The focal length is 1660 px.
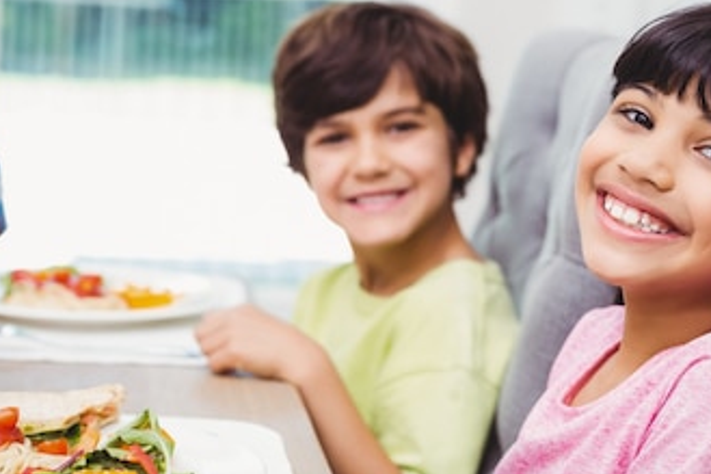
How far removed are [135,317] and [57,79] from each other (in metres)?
1.56

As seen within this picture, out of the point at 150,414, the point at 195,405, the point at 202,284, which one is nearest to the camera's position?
the point at 150,414

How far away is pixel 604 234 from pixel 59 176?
217 centimetres

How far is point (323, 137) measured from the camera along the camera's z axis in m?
1.99

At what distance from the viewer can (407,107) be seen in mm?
1948

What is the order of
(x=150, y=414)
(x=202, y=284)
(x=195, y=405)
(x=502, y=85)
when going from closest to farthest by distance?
1. (x=150, y=414)
2. (x=195, y=405)
3. (x=202, y=284)
4. (x=502, y=85)

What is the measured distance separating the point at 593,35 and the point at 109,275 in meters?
0.66

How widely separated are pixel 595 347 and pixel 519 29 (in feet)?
5.06

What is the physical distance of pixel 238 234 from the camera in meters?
3.39

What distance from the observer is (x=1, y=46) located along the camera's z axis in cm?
321

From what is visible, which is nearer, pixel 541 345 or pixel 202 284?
pixel 541 345

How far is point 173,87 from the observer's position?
11.1 feet

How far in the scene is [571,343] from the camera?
1548 mm

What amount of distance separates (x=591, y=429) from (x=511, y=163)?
2.40 ft

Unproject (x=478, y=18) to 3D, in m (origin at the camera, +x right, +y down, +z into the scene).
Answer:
(0.22, -0.39, 2.96)

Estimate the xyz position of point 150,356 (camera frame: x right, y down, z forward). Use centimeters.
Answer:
(-21, 12, 172)

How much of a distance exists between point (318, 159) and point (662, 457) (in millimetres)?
875

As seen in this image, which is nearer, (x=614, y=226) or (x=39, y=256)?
(x=614, y=226)

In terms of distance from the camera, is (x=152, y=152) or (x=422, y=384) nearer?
(x=422, y=384)

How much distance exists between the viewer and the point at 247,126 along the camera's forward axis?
134 inches

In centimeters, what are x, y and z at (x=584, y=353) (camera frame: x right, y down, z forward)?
(21, 11, 150)

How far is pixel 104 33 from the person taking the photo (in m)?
3.31

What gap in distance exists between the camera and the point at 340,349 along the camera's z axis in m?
1.93
